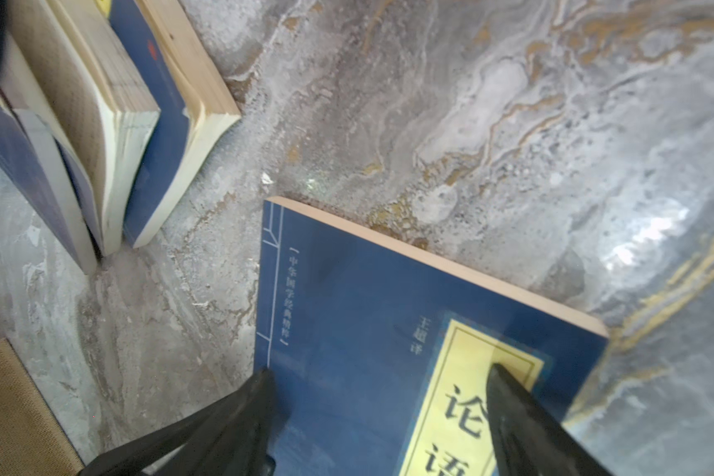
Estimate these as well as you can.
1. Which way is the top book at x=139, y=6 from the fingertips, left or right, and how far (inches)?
I'd say 4.3 inches left.
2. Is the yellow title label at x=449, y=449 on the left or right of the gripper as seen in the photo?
Right, that's it.
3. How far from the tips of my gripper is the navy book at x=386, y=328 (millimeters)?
The navy book at x=386, y=328 is 21 millimeters away.
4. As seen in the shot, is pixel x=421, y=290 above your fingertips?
Yes.
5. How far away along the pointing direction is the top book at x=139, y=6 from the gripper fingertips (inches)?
Looks like 3.4 inches.
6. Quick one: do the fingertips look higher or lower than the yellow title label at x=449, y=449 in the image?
In the image, the fingertips appear higher than the yellow title label at x=449, y=449.
